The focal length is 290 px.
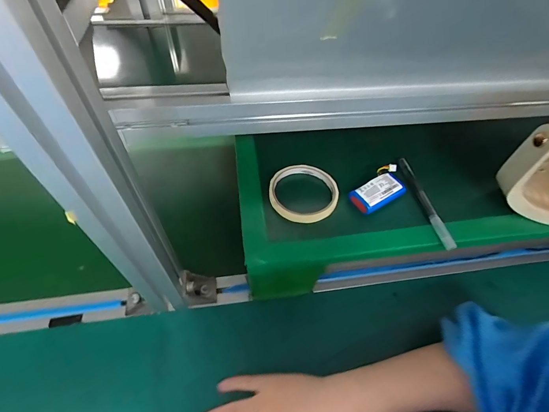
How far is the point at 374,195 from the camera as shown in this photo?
367 mm

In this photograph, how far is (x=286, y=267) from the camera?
0.339 m

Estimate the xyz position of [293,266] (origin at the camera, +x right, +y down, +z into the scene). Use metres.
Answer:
(0.022, 0.069, 0.340)

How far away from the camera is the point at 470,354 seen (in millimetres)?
305

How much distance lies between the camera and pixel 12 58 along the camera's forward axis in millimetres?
123

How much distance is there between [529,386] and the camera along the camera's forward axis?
271 millimetres

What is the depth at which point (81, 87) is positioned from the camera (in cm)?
16.1

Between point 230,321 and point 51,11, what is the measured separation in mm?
357

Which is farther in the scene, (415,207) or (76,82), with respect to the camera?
(415,207)

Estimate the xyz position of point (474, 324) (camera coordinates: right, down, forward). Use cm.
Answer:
(22.1, 13.1, 32.7)

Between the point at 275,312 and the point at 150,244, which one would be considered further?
the point at 275,312

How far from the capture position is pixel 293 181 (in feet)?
1.430

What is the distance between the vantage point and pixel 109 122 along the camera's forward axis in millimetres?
192

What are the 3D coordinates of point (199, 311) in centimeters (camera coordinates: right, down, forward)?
(-10.0, 14.2, 39.6)

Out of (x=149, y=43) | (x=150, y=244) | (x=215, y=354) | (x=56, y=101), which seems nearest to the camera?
(x=56, y=101)

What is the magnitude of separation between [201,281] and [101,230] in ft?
0.646

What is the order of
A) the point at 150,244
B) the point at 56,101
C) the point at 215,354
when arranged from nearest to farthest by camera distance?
the point at 56,101 < the point at 150,244 < the point at 215,354

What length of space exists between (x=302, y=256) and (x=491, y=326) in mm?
217

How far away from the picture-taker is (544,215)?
0.369m

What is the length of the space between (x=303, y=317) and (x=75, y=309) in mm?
300

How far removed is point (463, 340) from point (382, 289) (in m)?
0.119

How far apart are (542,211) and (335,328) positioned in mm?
297

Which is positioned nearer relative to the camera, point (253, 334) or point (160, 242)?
point (160, 242)
